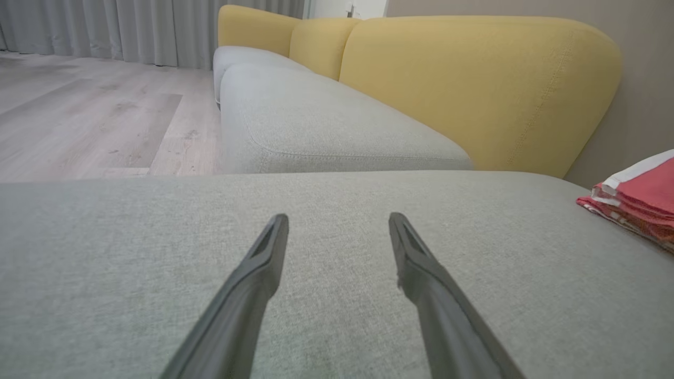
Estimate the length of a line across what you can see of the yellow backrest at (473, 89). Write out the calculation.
True size ≈ 112.8 cm
Edge pixels: (339, 76), (610, 103)
Apparent size = √((610 − 339)² + (103 − 76)²) = 272 px
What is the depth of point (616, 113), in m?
0.64
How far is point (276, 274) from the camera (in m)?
0.09
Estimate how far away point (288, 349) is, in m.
0.11
